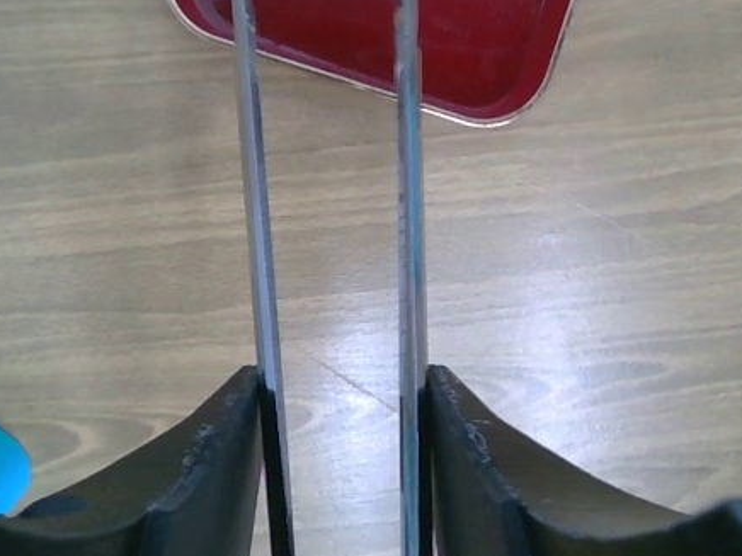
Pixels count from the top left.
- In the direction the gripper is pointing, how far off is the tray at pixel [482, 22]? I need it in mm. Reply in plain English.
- 194 mm ahead.
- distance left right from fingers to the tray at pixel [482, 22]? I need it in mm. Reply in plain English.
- About 60 mm to the right, I think.
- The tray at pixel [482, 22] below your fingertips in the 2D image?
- No.
